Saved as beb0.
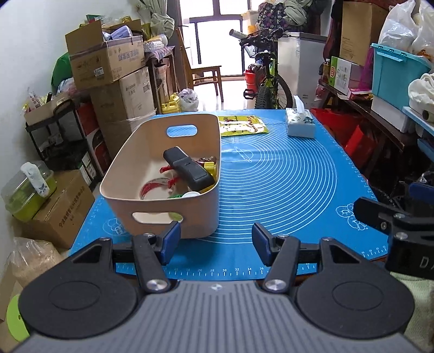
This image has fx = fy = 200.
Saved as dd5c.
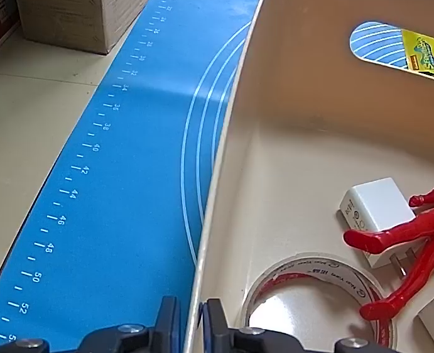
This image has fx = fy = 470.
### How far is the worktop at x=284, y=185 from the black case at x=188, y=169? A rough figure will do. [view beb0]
9 inches

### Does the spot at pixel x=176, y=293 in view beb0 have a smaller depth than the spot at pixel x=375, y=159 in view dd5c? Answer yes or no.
yes

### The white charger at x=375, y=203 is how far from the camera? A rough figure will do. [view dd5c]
11 inches

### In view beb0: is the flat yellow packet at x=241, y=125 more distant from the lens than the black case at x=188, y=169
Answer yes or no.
yes

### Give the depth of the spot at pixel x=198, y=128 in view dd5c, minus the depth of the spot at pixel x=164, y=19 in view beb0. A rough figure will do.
-47 inches

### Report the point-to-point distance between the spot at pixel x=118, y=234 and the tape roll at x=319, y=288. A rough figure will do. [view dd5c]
5 inches

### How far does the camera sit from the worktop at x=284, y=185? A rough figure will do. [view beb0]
18 inches

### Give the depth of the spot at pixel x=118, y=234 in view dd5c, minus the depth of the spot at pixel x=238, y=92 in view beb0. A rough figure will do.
-93 inches

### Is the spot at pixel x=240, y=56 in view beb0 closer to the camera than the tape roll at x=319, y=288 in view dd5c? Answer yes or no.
no

